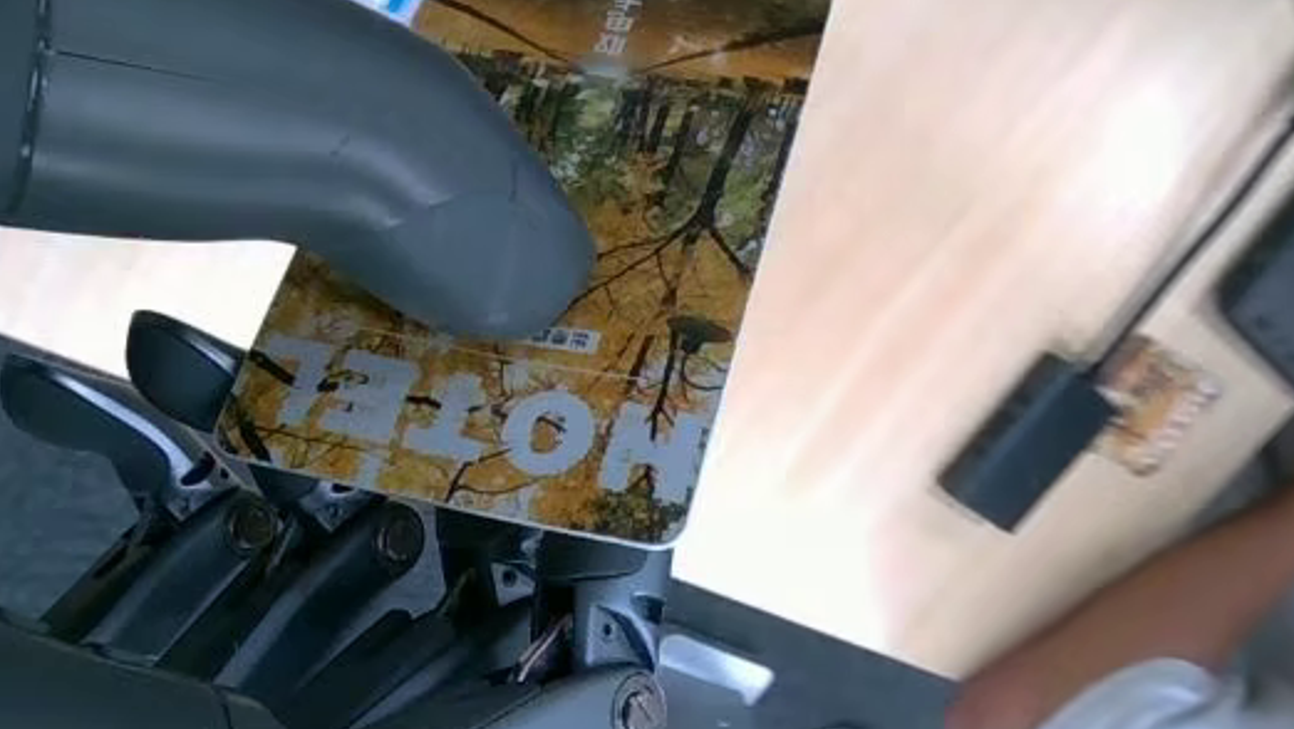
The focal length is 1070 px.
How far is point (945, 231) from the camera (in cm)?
35.4
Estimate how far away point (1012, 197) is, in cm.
35.6
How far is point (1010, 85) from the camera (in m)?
0.331
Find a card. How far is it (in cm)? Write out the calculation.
Pixel: (1161, 393)
Edges: (1113, 459), (1180, 358)
Apparent size = √((1180 - 1113)² + (459 - 358)²) = 121 px
Actual size ≈ 4.9 cm
Distance from the camera = focal length × actual size / apparent size = 1070 × 4.9 / 121 = 43.3 cm
